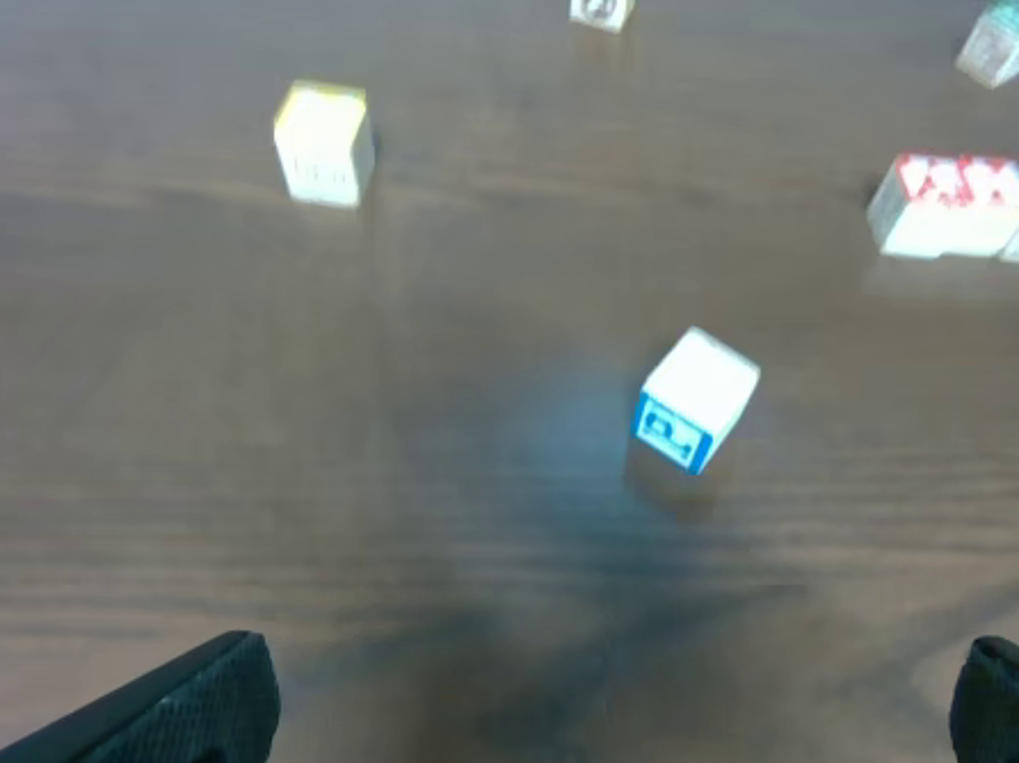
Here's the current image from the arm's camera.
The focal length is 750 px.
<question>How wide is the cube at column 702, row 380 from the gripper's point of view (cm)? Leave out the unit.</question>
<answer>3.1</answer>
